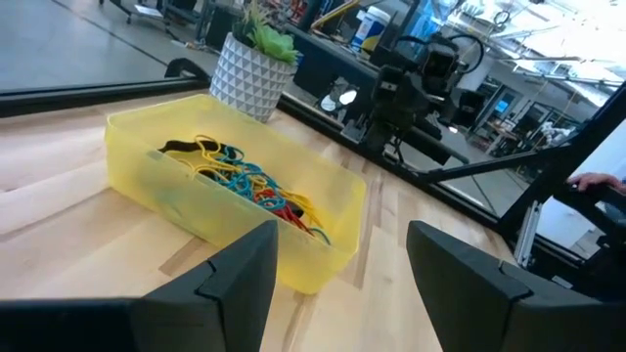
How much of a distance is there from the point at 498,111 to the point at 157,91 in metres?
3.664

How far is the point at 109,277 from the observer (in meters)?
0.199

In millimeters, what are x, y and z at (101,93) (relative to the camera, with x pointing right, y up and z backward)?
(-234, 94, -342)

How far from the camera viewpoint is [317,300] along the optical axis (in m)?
0.256

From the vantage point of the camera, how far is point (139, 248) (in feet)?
0.732

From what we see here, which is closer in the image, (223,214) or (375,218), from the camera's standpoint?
(223,214)

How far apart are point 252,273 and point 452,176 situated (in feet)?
2.074

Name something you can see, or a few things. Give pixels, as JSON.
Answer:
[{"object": "bin", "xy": [157, 186]}]

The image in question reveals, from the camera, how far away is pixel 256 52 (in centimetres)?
52.6

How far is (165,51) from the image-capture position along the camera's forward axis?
2.562 metres

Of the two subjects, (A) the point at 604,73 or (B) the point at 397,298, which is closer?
(B) the point at 397,298

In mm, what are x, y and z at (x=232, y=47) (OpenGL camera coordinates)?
(-140, 222, -530)

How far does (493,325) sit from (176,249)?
0.732 feet

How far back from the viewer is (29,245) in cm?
19.2

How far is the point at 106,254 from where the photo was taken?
209 millimetres

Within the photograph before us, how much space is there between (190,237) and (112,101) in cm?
21.6

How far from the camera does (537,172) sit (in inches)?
25.14

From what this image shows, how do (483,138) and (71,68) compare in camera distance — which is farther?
(483,138)
